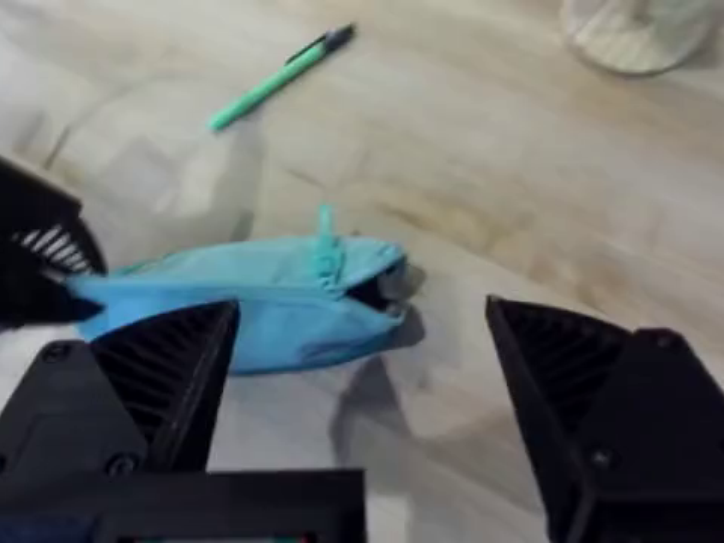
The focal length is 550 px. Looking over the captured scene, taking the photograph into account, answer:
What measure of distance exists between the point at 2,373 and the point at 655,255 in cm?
48.6

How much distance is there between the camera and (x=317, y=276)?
32.0cm

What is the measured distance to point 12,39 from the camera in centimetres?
51.2

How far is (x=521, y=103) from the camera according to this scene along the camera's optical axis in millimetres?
415

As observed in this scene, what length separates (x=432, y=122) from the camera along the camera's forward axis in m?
0.422

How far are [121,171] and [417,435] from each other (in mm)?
316

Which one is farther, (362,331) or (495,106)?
(495,106)

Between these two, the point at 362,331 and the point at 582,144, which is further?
the point at 582,144

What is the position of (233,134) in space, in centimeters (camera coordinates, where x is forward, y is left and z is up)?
(44.7, 10.5, 11.1)

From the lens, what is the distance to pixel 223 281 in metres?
0.324

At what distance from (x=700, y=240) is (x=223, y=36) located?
405 mm

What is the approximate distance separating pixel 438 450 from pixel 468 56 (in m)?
0.297

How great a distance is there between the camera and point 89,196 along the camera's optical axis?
453 mm

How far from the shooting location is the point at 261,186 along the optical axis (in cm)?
43.1

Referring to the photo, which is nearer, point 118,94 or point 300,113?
point 300,113

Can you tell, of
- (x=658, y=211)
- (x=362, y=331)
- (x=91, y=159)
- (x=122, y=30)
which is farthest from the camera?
(x=122, y=30)

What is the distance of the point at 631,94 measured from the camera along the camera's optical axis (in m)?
0.404

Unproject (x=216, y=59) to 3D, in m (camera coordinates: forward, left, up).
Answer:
(0.470, 0.125, 0.182)

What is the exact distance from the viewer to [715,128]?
1.271 feet

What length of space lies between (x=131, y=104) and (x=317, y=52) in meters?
0.167

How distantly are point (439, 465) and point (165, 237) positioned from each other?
0.871 ft

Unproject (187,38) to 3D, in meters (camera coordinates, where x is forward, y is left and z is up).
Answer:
(0.481, 0.153, 0.205)

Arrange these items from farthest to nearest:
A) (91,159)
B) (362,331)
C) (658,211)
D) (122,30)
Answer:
1. (122,30)
2. (91,159)
3. (658,211)
4. (362,331)
